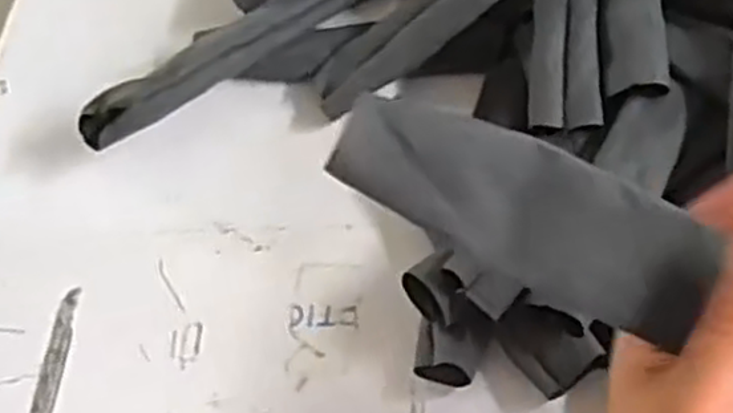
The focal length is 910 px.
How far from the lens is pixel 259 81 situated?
553 millimetres

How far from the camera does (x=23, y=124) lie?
565 mm

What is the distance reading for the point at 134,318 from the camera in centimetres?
48.3

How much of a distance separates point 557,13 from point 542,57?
26 mm

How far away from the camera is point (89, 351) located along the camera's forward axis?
0.478 meters

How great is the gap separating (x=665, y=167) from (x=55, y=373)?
1.039 ft

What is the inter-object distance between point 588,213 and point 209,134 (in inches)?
12.11

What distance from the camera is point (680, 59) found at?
0.440 metres

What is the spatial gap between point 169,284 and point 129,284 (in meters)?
0.021

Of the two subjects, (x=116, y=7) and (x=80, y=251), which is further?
(x=116, y=7)

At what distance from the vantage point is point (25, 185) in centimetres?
54.2

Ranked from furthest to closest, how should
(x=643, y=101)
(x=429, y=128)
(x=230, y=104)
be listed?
(x=230, y=104)
(x=643, y=101)
(x=429, y=128)

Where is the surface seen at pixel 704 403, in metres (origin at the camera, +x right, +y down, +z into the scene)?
(0.102, 0.059, 0.266)

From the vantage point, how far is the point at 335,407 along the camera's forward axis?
0.440m

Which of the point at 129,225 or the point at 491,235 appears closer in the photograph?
the point at 491,235

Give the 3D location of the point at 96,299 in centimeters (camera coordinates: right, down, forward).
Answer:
(-13.7, 4.7, 49.4)

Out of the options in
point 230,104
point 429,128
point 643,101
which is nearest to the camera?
point 429,128

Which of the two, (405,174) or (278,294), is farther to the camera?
(278,294)

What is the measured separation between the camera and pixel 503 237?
28.9 cm

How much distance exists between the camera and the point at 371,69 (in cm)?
50.8

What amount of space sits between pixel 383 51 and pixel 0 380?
0.255m

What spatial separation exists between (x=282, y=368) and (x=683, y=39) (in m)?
0.260

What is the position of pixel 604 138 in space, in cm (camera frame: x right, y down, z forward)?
(11.8, -3.3, 43.6)
